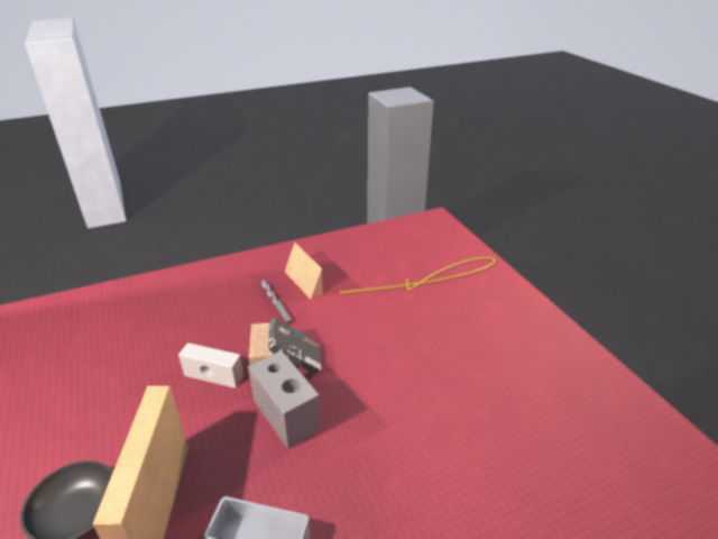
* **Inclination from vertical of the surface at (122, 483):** 90°
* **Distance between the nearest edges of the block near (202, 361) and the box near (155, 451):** 10.6 centimetres
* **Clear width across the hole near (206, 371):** 2.1 centimetres
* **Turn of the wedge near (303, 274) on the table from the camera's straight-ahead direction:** 33°
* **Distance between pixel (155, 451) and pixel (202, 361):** 19.0 centimetres
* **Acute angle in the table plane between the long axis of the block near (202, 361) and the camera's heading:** 73°
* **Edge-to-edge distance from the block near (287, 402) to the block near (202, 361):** 3.8 centimetres
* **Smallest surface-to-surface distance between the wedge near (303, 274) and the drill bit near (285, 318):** 4.4 centimetres
